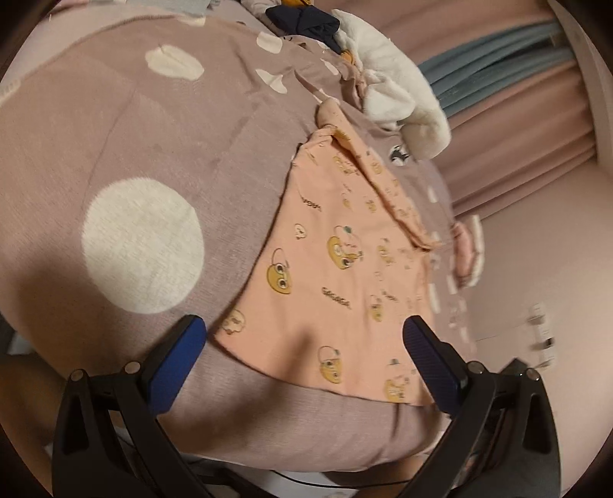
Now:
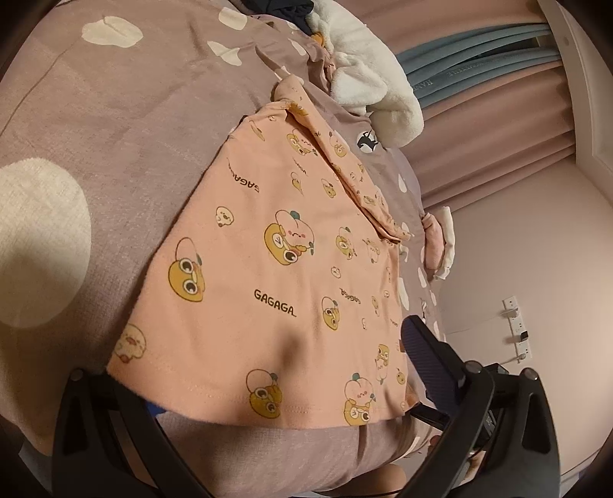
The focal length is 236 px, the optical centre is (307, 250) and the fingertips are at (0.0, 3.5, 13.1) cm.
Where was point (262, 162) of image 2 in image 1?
[320, 185]
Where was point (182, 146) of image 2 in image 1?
[260, 175]
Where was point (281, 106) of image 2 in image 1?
[327, 133]
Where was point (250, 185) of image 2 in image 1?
[314, 206]
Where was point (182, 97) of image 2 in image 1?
[251, 130]
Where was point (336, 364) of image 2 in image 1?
[380, 349]
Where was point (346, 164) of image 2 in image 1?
[382, 181]
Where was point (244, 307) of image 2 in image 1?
[316, 300]
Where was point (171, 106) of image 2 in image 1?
[245, 139]
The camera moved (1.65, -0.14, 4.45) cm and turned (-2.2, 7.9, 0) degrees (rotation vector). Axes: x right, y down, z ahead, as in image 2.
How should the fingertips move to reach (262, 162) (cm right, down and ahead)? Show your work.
Match in image 1: (320, 185)
Lens distortion: too large to triangulate
Depth ≈ 17.1 cm
Right of the camera ≈ -3.5 cm
Down from the camera ≈ -6.8 cm
From the fingertips = (right, down, depth) − fingertips = (-3.5, -6.8, 17.1) − (0.0, 3.5, 13.1) = (-3.5, -10.3, 4.0) cm
Between the fingers? no
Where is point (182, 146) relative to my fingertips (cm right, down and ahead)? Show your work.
Match in image 1: (260, 175)
Lens distortion: too large to triangulate
Depth ≈ 11.5 cm
Right of the camera ≈ -7.4 cm
Down from the camera ≈ -6.2 cm
From the fingertips = (right, down, depth) − fingertips = (-7.4, -6.2, 11.5) − (0.0, 3.5, 13.1) = (-7.4, -9.7, -1.6) cm
Between the fingers? no
